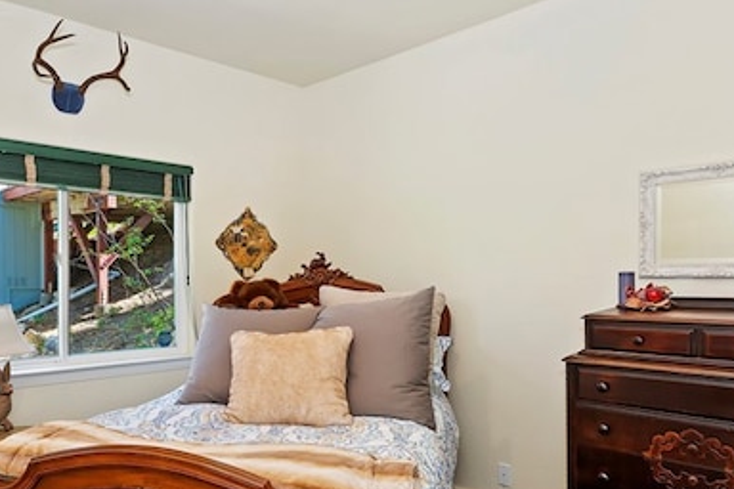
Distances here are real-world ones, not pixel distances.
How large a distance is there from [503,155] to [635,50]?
2.35 ft

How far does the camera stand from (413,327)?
2.64m

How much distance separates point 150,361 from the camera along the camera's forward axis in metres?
3.26

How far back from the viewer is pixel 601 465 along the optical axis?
2.24 m

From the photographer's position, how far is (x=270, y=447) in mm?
1679

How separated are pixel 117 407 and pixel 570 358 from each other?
2.32m

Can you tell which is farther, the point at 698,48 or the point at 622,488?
the point at 698,48

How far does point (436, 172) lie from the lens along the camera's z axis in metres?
3.43

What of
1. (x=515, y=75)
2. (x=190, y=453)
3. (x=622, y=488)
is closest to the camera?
(x=190, y=453)

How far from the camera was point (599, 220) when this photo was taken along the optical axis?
285 centimetres

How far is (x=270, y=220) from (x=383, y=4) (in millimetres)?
1564

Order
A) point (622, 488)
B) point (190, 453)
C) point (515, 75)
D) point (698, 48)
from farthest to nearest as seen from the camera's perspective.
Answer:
point (515, 75) > point (698, 48) > point (622, 488) > point (190, 453)

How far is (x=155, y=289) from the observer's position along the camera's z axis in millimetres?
3463

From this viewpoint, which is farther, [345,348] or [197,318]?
[197,318]

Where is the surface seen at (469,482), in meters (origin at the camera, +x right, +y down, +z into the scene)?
(0.54, 1.29, 3.21)

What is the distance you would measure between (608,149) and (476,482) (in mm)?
1796

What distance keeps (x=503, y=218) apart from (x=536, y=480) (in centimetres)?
132

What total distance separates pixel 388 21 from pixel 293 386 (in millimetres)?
1962

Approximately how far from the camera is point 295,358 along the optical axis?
2.47 m

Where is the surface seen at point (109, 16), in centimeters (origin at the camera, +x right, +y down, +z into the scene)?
(-132, -116, 300)

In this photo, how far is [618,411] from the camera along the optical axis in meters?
2.21

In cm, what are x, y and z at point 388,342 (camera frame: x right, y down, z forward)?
(9, 44, 260)
